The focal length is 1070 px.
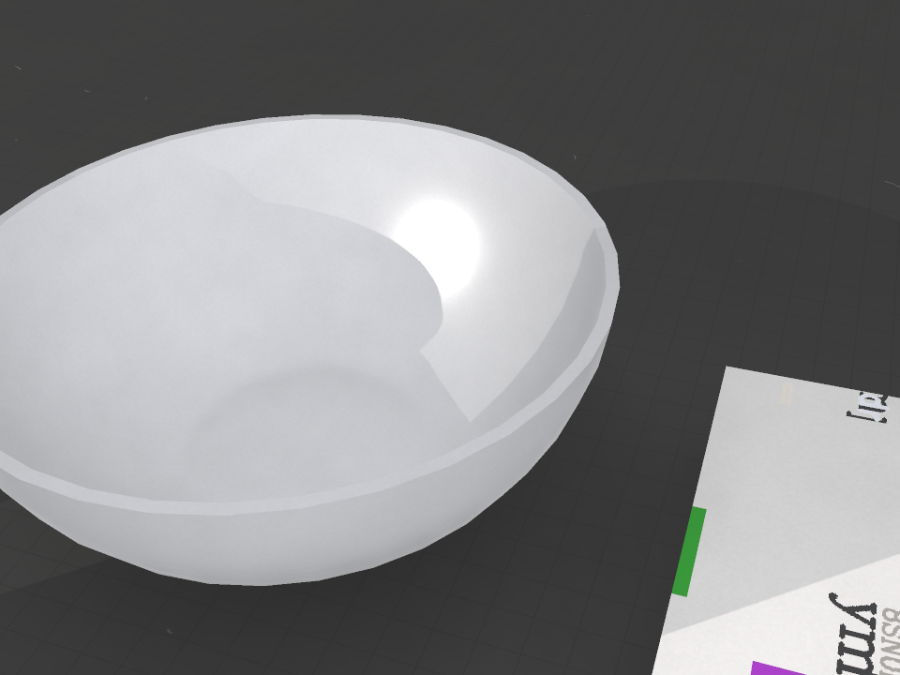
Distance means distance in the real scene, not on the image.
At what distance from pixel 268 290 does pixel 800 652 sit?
18.4 centimetres

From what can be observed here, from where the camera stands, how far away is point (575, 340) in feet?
0.84

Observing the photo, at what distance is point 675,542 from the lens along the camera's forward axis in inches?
10.07

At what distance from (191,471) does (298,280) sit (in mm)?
70

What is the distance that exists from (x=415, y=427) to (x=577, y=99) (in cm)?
21.5

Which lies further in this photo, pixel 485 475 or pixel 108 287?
pixel 108 287

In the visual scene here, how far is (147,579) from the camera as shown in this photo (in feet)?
0.83

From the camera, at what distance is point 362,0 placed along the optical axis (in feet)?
1.81

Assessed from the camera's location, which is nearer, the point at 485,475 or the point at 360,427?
the point at 485,475

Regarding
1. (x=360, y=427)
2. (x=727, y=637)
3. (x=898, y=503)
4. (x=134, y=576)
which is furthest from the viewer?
(x=360, y=427)

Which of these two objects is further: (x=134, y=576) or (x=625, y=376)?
(x=625, y=376)

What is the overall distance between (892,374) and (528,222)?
0.11 metres

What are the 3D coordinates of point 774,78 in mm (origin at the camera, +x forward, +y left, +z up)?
(460, -140, 112)

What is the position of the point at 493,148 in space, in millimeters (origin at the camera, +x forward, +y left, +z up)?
(291, -12, 51)

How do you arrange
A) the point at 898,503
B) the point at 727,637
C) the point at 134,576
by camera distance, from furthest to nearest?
the point at 134,576
the point at 898,503
the point at 727,637

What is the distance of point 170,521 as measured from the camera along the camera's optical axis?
189 millimetres

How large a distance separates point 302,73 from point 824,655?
36.2 cm

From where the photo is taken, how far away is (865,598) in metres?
0.20

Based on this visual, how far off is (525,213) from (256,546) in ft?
0.43

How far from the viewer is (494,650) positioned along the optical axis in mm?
233

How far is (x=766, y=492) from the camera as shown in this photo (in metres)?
0.23

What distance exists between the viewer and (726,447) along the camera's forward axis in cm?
24.0

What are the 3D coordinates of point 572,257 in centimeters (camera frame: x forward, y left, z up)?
(27.0, -3.1, 2.0)
